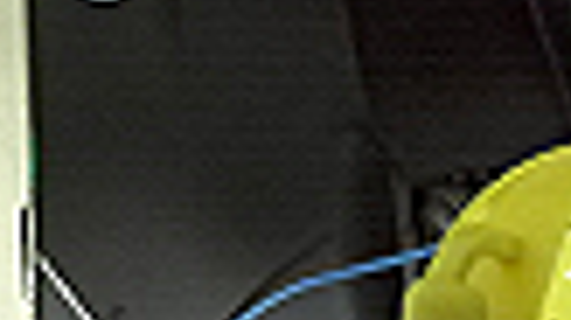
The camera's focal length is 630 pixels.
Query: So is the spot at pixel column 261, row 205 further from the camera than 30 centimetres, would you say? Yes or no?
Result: Yes
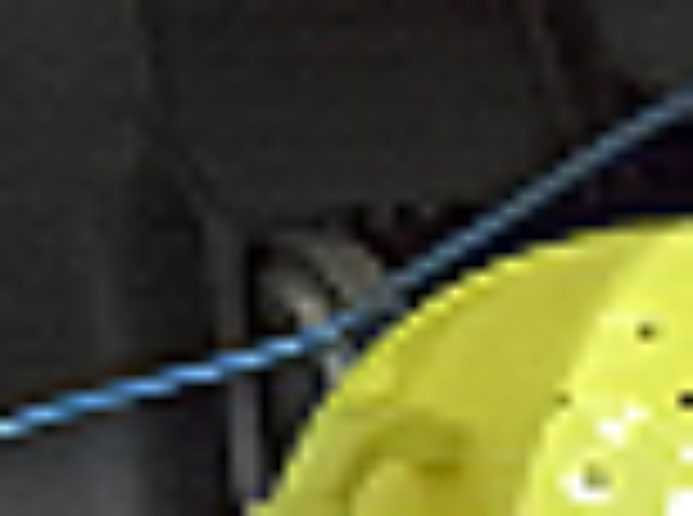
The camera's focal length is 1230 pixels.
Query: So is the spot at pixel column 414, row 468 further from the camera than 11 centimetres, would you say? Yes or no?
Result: Yes
